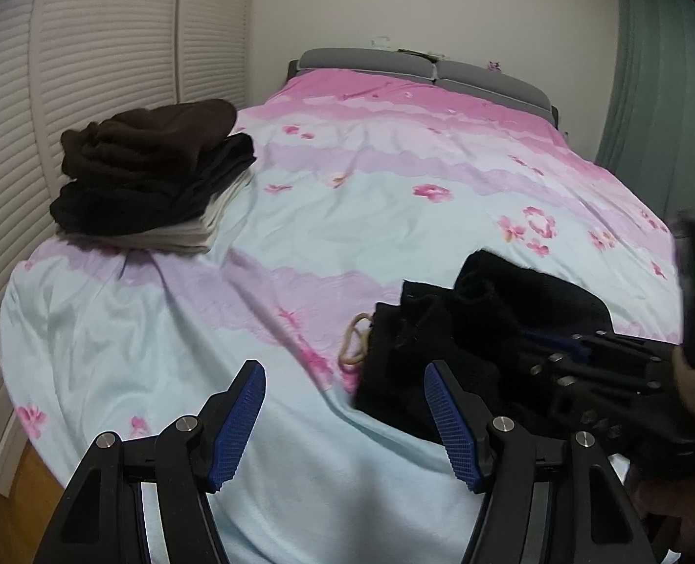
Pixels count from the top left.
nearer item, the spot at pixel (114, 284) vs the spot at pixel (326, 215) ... The spot at pixel (114, 284).
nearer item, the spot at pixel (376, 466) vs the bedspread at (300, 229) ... The spot at pixel (376, 466).
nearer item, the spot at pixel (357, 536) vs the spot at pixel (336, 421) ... The spot at pixel (357, 536).
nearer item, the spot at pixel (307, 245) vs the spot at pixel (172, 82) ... The spot at pixel (307, 245).
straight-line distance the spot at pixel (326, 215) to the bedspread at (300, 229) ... 51 mm.
